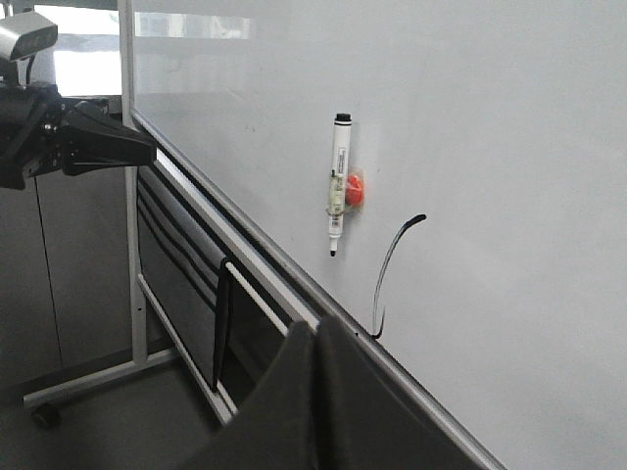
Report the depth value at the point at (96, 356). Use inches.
50.4 in
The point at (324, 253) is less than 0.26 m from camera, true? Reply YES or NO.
NO
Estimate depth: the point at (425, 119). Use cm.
36.4 cm
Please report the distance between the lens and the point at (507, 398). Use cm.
35.2 cm
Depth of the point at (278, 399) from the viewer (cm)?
7.8 cm
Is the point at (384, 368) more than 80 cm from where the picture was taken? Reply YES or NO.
NO
